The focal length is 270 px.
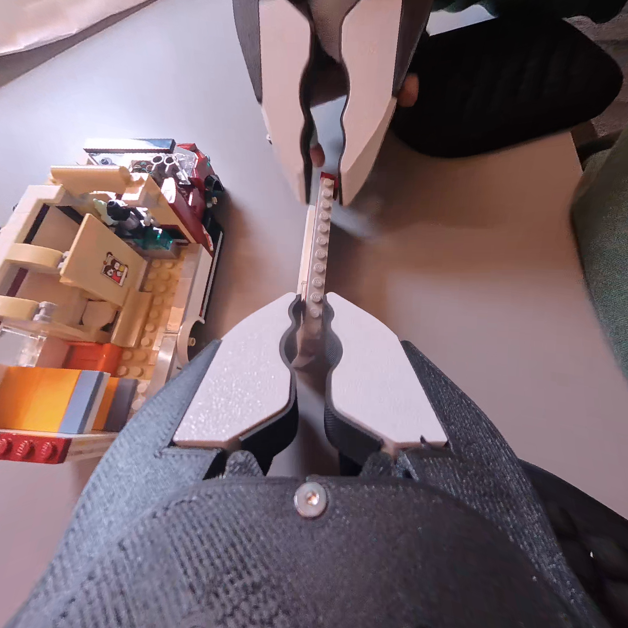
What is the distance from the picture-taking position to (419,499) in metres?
0.050

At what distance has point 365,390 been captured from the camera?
0.076 metres

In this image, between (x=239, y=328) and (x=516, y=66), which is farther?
(x=516, y=66)

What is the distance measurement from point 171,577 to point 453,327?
0.163 metres

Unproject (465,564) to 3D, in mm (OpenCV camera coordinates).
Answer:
(24, 39, 42)

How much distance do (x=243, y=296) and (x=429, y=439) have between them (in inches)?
5.51

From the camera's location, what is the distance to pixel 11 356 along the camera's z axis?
4.59 inches

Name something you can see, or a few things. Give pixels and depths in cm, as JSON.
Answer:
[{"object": "table", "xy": [443, 272], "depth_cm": 17.5}, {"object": "roofless brick camper van", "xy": [96, 272], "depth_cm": 12.7}]

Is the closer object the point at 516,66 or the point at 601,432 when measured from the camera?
the point at 601,432

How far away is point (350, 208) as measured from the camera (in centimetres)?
19.7

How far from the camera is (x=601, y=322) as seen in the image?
0.519ft

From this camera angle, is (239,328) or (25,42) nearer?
(239,328)

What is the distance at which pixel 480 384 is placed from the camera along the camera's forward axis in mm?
149

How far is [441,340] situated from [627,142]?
0.163 metres

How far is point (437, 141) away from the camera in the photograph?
0.662 feet

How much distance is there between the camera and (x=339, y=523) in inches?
1.83

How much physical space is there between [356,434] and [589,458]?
5.80 inches

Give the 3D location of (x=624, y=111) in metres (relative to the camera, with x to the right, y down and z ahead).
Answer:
(0.255, -0.167, 0.225)
